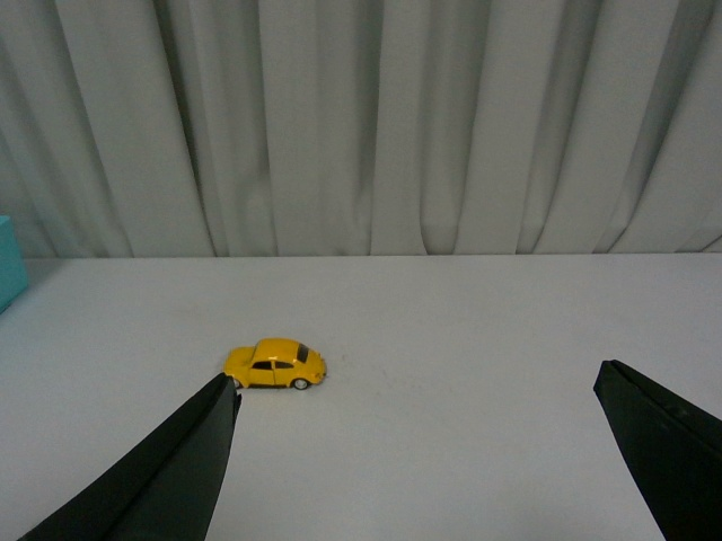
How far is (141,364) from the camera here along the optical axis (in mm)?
480

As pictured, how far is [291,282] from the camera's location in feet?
2.076

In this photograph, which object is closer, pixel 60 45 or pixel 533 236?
pixel 60 45

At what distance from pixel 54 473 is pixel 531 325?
1.659ft

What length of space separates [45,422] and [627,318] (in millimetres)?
651

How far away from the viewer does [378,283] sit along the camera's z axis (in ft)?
2.040

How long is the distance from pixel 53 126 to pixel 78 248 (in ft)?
0.598

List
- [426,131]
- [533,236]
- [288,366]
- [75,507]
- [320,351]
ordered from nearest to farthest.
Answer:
[75,507] < [288,366] < [320,351] < [426,131] < [533,236]

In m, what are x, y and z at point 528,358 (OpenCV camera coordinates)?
(0.180, 0.089, 0.482)

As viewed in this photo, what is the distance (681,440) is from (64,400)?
0.510 metres

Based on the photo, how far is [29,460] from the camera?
0.381 m

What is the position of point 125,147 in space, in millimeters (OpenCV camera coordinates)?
(-293, -160, 554)

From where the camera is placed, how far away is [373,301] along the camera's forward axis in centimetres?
58.7

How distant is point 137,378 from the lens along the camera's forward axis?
46.1 centimetres

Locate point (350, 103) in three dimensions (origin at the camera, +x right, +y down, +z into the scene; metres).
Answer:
(-0.014, -0.213, 0.552)

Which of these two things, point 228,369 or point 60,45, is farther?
point 60,45

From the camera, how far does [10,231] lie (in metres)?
0.567

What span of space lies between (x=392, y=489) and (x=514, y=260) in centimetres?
42.2

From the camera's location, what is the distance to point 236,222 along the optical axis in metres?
0.638

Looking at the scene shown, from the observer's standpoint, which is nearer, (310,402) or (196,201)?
(310,402)

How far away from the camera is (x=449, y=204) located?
63.1 centimetres

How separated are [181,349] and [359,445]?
0.236m

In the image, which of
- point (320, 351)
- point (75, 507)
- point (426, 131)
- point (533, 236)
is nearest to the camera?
point (75, 507)
